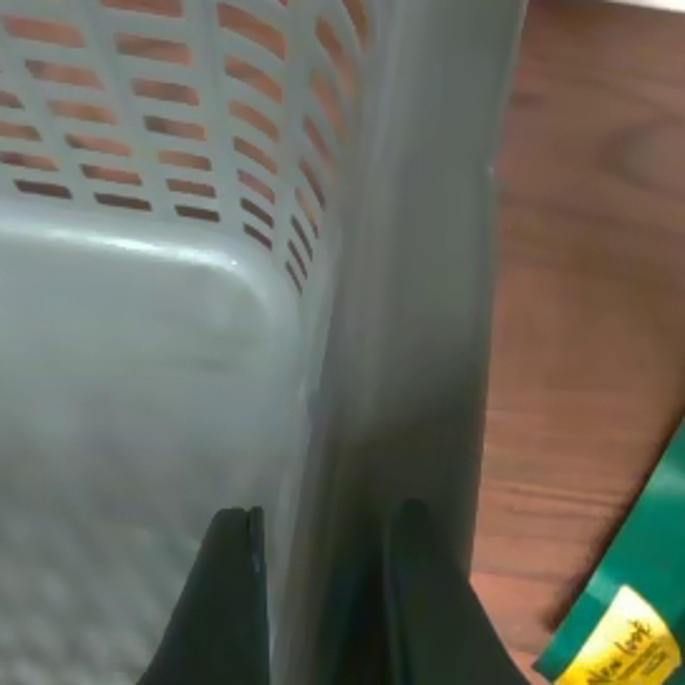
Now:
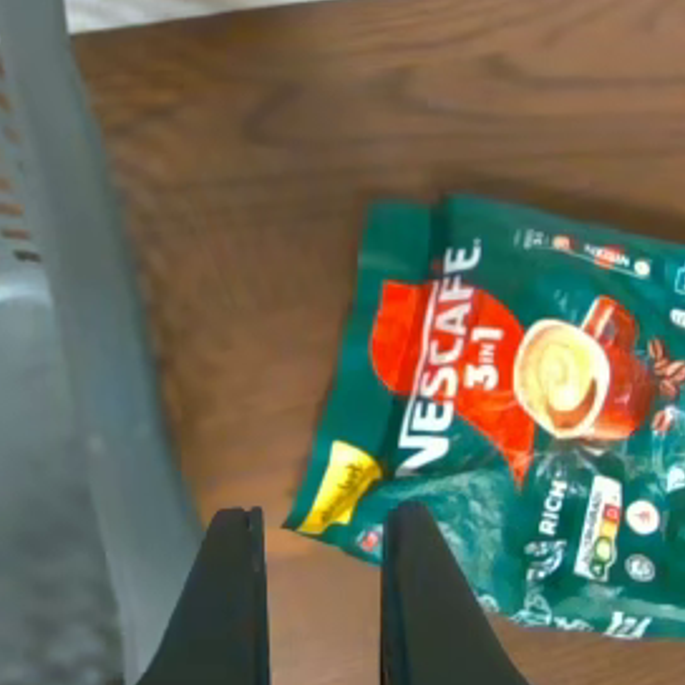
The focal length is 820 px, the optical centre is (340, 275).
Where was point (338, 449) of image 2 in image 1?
[626, 596]
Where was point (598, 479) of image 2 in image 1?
out of view
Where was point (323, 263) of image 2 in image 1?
[654, 348]
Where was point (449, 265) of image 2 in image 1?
out of view
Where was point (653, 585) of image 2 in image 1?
out of view
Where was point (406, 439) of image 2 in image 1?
out of view
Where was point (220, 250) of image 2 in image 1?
[535, 291]
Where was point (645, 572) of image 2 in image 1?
out of view
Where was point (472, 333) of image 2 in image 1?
out of view
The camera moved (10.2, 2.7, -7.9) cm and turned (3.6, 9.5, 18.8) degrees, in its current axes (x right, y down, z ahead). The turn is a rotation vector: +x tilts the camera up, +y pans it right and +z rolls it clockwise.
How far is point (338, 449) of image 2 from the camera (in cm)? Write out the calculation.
In image 1: (626, 596)
Lens distortion: small
Without the rotation = (626, 596) rotated by (-3.6, -9.5, -18.8) degrees = (580, 552)
Shift in x = 580 - 338 = 242 px
Pixels from centre = 580 - 340 = 240 px
Depth = (focal length × move right - pixels from centre × move ahead) / shift = (820 × 10.2 - 240 × (-7.9)) / 242 = (8364 - (-1896)) / 242 = 10260 / 242 = 42.4 cm
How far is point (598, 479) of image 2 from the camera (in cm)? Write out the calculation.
In image 1: out of view, so can't triangulate
Estimated depth ≈ 38.3 cm
